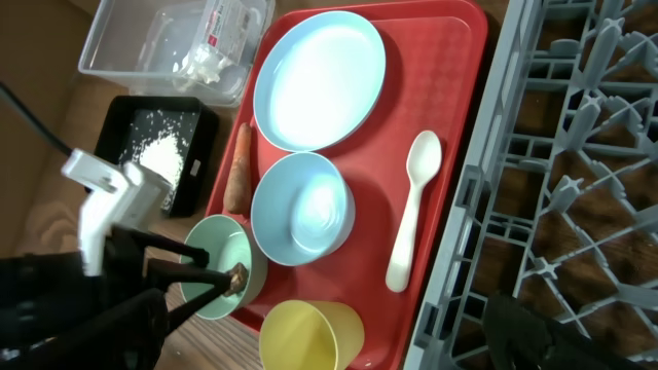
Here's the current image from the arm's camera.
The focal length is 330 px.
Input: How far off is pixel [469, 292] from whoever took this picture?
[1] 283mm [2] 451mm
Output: [1]
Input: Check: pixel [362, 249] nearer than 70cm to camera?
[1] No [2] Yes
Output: [2]
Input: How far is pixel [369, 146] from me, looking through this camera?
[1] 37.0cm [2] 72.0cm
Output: [1]
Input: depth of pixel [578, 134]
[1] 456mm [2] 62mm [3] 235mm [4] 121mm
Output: [3]
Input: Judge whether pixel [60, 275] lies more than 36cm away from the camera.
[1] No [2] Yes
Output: [1]
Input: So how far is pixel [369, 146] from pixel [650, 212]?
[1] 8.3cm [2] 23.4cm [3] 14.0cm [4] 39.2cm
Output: [2]
